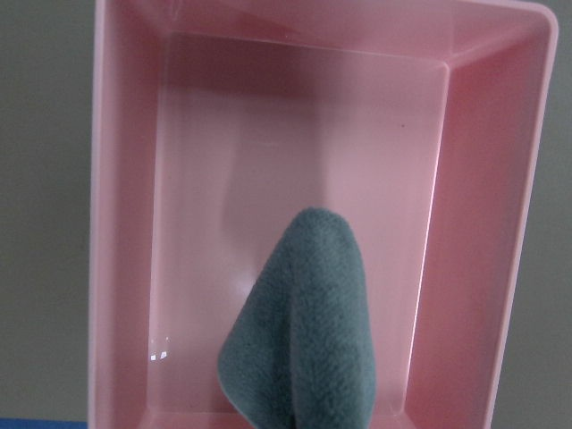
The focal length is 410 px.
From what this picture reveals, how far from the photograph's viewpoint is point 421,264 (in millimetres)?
349

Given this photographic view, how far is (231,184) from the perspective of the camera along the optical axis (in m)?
0.324

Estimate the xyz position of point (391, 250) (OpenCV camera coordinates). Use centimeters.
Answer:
(8.7, 3.1, 34.5)

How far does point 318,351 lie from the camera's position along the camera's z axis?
0.160 metres

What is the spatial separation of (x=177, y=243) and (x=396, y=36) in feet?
0.728

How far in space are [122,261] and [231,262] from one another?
0.311ft

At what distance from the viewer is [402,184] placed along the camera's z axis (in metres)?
0.337

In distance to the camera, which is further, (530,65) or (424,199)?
(424,199)

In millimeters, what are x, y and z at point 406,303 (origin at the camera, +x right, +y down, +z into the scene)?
(102, 77, 354)

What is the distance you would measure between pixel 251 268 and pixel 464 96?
211mm

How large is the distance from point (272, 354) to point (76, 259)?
20.4cm

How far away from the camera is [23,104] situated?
303 millimetres

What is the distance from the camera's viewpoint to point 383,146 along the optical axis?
331mm

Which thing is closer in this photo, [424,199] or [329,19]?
[329,19]

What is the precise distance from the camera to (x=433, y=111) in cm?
33.1

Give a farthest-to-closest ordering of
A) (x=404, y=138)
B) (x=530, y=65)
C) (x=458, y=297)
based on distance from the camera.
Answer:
(x=404, y=138)
(x=458, y=297)
(x=530, y=65)

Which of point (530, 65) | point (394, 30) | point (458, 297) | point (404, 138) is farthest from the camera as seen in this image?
point (404, 138)

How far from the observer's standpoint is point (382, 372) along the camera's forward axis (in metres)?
0.361

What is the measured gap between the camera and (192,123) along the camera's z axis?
0.314m

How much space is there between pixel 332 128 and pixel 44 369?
0.302 metres

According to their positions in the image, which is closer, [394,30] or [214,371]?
[394,30]

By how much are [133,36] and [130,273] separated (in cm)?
14.9

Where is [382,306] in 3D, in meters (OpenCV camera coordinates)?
(0.081, 0.079, 0.351)
